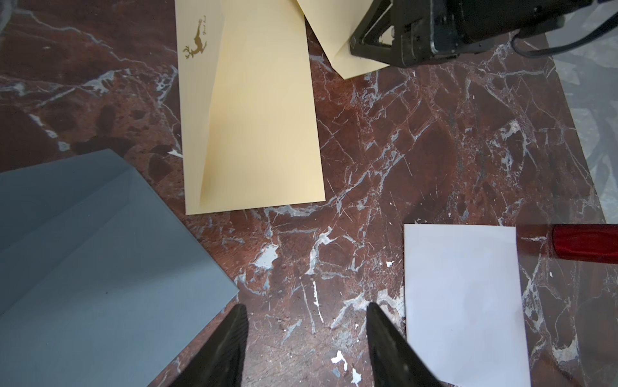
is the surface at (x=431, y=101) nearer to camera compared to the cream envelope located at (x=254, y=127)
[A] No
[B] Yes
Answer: A
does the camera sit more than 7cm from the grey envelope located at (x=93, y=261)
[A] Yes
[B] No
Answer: A
